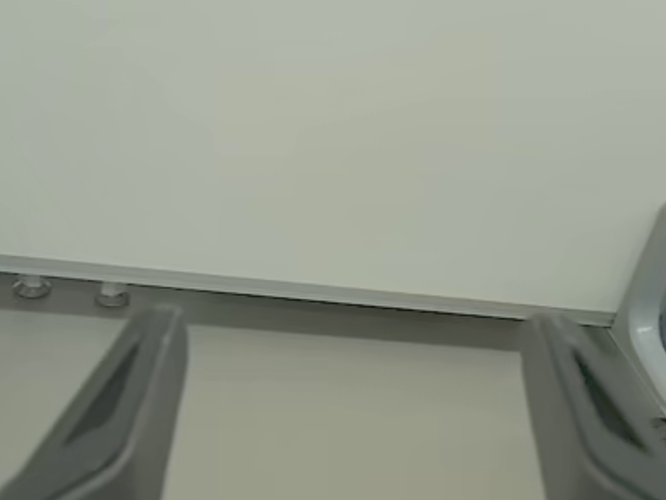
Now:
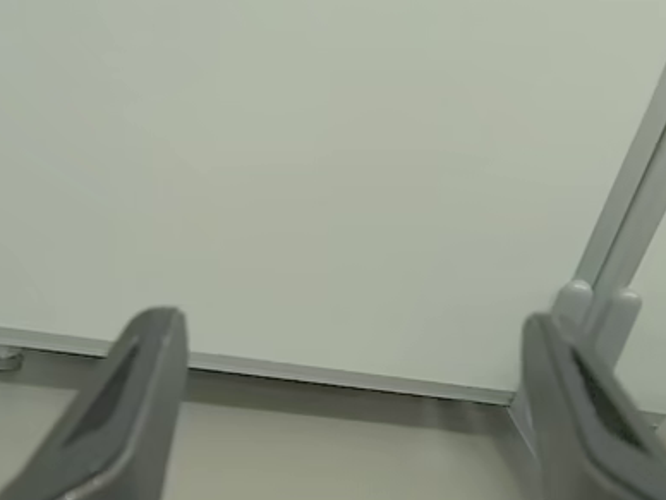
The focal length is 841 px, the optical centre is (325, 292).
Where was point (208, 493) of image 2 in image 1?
[316, 419]
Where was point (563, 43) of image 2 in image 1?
out of view
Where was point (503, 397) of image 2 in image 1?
[606, 319]
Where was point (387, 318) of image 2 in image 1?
[485, 242]
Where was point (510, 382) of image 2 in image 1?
[613, 302]
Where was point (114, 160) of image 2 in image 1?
[210, 94]
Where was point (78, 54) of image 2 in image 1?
out of view
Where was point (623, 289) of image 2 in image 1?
out of view
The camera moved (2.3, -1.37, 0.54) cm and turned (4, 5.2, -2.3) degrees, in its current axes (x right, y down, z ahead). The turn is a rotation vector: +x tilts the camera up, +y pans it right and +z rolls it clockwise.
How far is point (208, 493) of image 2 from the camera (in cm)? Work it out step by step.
Same point in image 1: (316, 419)
Lens distortion: small
Corrected for the turn = (316, 419) rotated by (-4, -5.2, 2.3) degrees = (232, 479)
Shift in x = 232 - 208 = 24 px
Pixels from centre = 232 - 325 = -93 px
Depth = (focal length * move right - pixels from centre * move ahead) / shift = (841 * 2.3 - (-93) * 0.54) / 24 = (1934.3 - (-50.22)) / 24 = 1984.52 / 24 = 82.7 cm
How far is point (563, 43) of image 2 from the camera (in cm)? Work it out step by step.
Same point in image 1: out of view, so can't triangulate
Estimated depth ~ 80.0 cm
